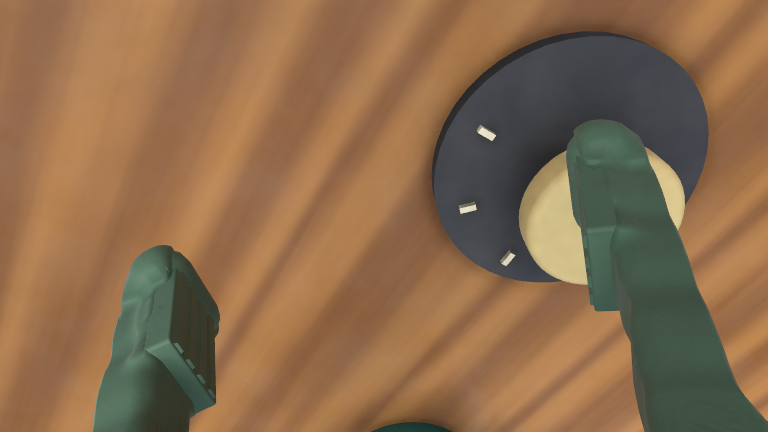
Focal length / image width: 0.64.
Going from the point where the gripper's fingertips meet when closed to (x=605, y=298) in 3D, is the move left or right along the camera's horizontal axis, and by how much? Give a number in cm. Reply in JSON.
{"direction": "right", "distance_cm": 4.6}

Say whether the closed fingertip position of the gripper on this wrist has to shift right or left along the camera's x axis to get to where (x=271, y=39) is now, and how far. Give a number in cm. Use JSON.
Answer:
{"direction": "left", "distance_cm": 4.8}

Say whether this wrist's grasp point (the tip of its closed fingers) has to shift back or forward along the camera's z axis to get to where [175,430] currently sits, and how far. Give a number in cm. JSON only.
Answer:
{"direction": "back", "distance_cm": 3.6}

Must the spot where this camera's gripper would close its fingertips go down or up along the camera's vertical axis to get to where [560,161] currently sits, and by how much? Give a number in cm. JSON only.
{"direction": "up", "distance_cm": 2.6}

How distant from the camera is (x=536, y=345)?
32.2 cm

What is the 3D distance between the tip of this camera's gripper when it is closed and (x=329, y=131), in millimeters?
117

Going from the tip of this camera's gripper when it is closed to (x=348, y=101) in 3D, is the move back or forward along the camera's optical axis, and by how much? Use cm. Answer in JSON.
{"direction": "forward", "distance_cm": 9.8}

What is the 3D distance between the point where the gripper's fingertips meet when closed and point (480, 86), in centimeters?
11.5

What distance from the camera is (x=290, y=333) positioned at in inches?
12.17

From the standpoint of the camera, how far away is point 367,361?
324mm

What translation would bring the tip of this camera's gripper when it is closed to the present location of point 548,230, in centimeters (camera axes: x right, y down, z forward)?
(7.0, 0.2, 7.2)

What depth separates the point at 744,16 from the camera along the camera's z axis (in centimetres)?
22.0

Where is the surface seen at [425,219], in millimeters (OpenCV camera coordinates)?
(22, 2, 269)

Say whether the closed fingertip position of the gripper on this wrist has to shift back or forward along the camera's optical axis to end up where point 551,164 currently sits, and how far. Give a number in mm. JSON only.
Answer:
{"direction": "forward", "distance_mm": 70}

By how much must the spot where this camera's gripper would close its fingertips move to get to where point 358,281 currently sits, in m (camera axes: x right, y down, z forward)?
(-0.013, 0.034, 0.154)

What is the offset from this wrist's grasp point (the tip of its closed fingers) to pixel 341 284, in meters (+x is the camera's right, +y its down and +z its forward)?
(-0.023, 0.036, 0.155)

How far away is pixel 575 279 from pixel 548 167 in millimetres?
54

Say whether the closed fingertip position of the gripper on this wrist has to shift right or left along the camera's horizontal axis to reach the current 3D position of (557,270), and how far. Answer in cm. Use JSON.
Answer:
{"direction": "right", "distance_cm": 7.8}

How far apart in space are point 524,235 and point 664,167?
0.060 metres

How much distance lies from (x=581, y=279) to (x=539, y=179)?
0.052m
